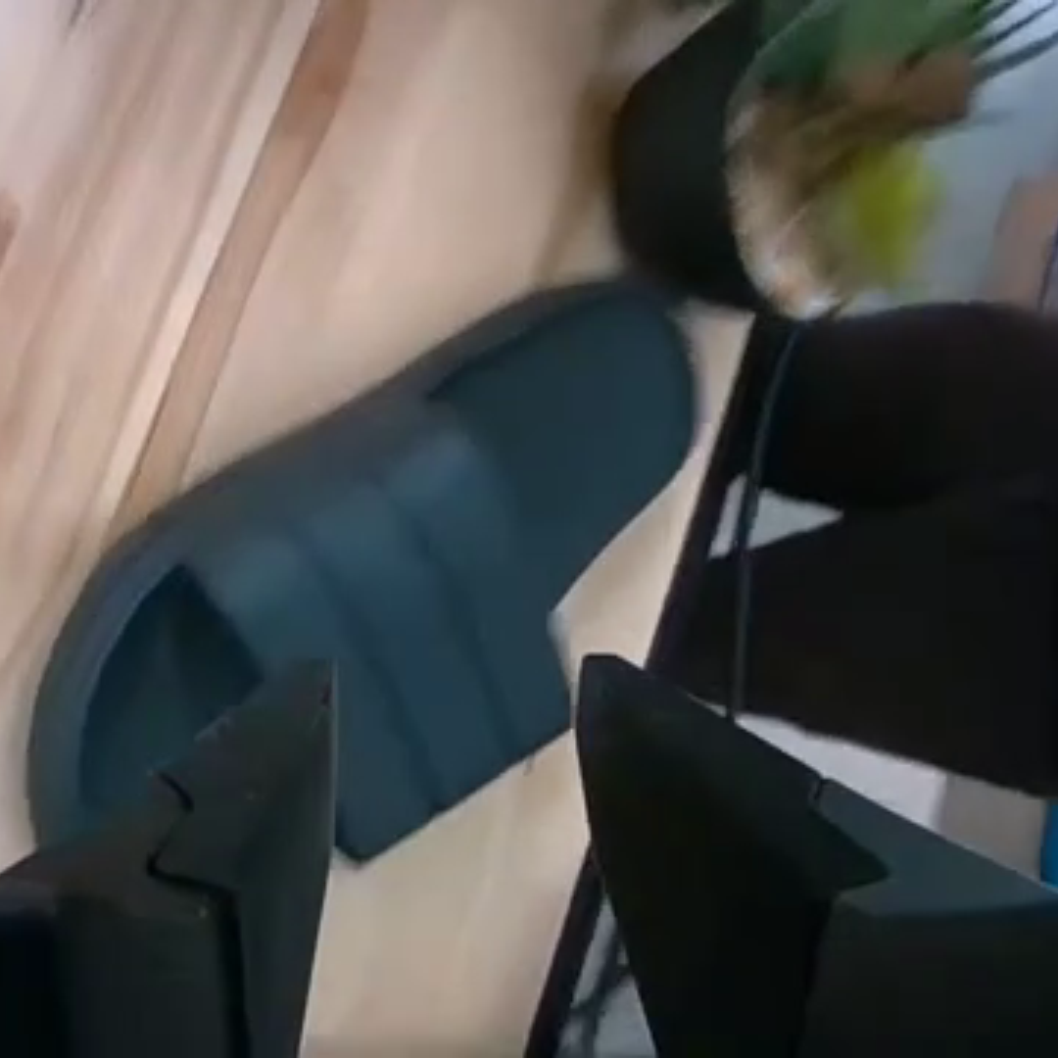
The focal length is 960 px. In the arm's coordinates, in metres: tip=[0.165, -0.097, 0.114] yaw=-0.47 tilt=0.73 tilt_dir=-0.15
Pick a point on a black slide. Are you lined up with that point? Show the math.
Black slide: pixel (377, 553)
Where the gripper would land if lowered vertically: (38, 559)
Error right in the image ≈ 0.064 m
Error up in the image ≈ 0.000 m
Image right, in the arm's axes = (cos(yaw), sin(yaw)) = (cos(-0.47), sin(-0.47)) = (0.892, -0.453)
Image up, in the arm's axes = (-sin(yaw), cos(yaw)) = (0.453, 0.892)
Move = error right × image right + error up × image up = 0.064 × (0.892, -0.453) + 0.000 × (0.453, 0.892) = (0.057, -0.029) m
Target = tip + move = (0.165, -0.097) + (0.057, -0.029) = (0.222, -0.126) m
Length of the move = √(0.057² + (-0.029)²) = 0.064 m
Lined up (within 0.02 m)? 0.064 ≥ 0.02, so no
